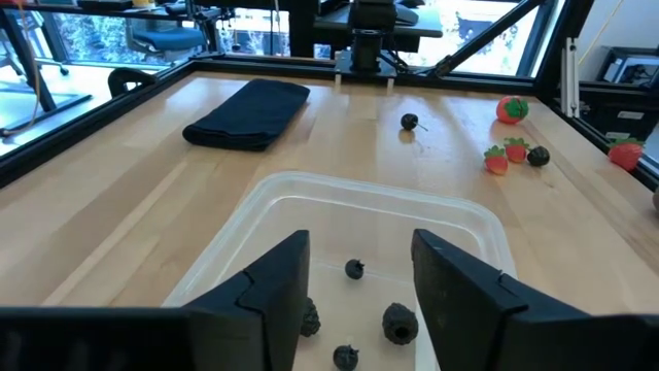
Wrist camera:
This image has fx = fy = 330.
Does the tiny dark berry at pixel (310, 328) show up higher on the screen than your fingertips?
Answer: No.
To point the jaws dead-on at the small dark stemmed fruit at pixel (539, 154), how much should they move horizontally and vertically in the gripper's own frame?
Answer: Right 26.4 centimeters, down 5.1 centimeters.
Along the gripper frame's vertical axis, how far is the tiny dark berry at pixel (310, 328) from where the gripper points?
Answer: Down 10.5 centimeters.
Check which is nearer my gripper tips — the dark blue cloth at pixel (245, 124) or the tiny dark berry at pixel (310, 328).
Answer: The tiny dark berry.
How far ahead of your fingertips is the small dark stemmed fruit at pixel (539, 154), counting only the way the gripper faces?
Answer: 33.5 centimeters.
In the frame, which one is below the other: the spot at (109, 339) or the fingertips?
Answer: The spot at (109, 339).
